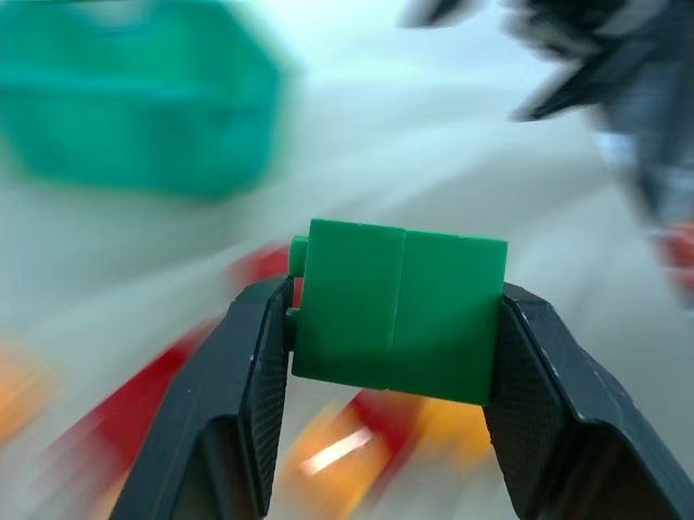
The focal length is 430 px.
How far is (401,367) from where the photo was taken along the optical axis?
0.276 feet

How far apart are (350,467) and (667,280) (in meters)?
0.23

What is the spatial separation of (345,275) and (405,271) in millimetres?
12

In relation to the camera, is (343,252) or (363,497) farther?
(363,497)

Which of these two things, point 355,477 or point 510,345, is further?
point 355,477

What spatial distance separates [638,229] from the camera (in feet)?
0.95

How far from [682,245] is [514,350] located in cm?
28.7

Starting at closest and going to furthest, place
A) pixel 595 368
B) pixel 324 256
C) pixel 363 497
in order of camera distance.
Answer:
pixel 595 368
pixel 324 256
pixel 363 497

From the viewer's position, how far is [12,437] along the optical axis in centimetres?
16.3

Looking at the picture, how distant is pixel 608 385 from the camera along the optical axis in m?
0.06

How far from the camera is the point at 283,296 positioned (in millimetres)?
91

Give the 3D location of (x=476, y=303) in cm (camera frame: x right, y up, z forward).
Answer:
(2.5, -0.8, 8.4)

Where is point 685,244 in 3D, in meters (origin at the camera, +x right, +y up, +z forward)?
(0.228, 0.011, 0.284)

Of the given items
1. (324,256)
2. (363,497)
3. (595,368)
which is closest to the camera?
(595,368)

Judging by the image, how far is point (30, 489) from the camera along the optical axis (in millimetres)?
153

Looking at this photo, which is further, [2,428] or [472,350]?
[2,428]

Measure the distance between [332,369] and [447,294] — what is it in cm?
2.8

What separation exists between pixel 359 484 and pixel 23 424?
13.3cm

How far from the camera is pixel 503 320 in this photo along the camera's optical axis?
81 mm

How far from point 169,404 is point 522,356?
56 mm

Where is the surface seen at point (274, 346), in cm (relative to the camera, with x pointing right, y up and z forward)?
(-1.3, -1.6, 7.8)

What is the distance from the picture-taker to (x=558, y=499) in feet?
0.21

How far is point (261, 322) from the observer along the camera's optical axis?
7.6cm
